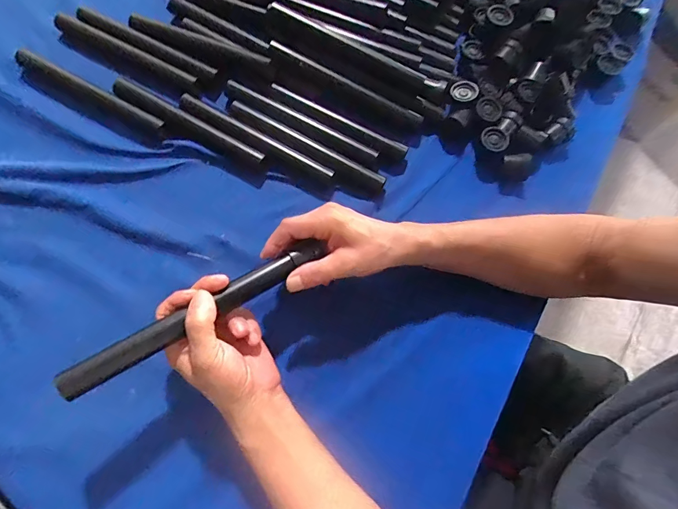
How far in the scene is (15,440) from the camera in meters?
0.361

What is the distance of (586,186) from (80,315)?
2.120 ft

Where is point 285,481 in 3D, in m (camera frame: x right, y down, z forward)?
(-0.046, 0.196, 0.331)

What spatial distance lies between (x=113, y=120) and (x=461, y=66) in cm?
46.3

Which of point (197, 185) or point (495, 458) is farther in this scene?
point (495, 458)

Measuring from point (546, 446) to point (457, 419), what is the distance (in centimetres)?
14.7

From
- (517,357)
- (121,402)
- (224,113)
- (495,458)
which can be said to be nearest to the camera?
(121,402)

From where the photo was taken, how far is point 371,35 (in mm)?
509

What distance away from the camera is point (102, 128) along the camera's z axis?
1.579ft

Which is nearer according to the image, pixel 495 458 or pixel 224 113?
pixel 224 113

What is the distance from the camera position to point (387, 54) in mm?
499

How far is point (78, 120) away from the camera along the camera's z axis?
0.482 m

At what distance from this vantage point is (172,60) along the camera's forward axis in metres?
0.501

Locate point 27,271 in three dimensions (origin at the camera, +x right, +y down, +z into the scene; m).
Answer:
(-0.341, 0.019, 0.419)

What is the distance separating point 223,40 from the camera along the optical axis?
0.508 metres

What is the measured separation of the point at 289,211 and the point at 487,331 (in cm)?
27.4

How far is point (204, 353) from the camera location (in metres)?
0.323

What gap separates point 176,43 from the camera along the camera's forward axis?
504mm

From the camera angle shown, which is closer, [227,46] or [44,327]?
[44,327]

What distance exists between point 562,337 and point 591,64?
95.2cm

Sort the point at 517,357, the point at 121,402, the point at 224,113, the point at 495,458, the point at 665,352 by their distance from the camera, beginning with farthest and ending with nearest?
1. the point at 665,352
2. the point at 495,458
3. the point at 224,113
4. the point at 517,357
5. the point at 121,402

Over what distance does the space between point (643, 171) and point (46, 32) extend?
159.4 cm

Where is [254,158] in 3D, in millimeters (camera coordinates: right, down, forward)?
(-105, -118, 473)
